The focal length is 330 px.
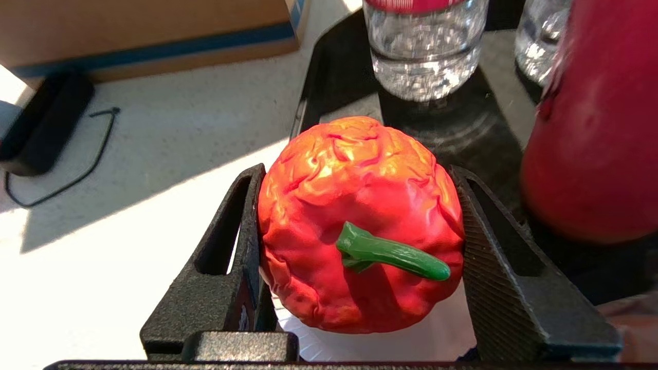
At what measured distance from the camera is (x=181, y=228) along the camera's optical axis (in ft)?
0.76

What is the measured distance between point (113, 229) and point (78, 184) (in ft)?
0.21

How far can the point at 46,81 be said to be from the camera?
1.037 ft

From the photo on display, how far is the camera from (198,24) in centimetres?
28.2

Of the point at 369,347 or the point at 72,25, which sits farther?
the point at 72,25

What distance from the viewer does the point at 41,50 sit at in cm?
30.8

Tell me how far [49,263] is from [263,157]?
168mm

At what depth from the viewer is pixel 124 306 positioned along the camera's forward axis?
0.21m

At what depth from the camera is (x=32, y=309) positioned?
0.22 m

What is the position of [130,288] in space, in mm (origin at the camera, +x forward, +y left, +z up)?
(215, 128, -65)

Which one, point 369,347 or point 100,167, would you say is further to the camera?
point 100,167

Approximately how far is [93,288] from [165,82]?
186mm

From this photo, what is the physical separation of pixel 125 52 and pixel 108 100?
0.05 meters

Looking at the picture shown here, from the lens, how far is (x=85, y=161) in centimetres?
28.1

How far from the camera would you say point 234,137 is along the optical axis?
261mm

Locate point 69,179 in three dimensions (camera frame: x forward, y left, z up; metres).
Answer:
(0.274, 0.213, 0.007)
